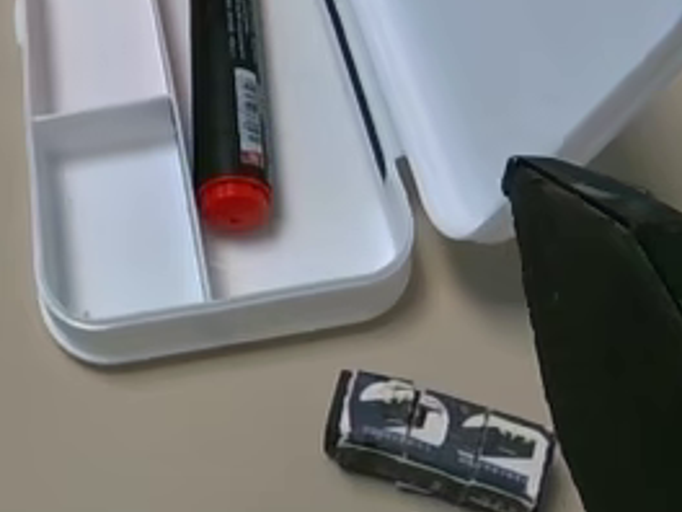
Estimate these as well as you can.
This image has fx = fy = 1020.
the camera and the clip located at x=435, y=443 less than 50 cm apart? Yes or no?

Yes.

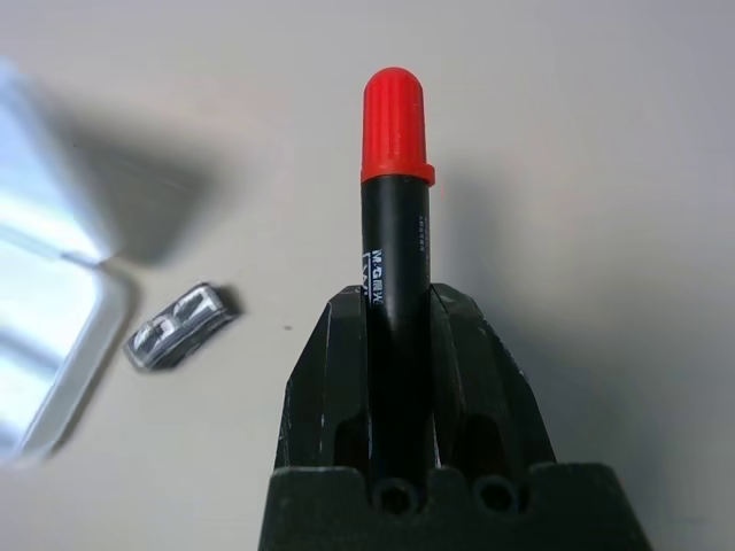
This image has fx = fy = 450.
the camera and the red marker located at x=395, y=173 less than 8 cm apart? Yes or no?

No.

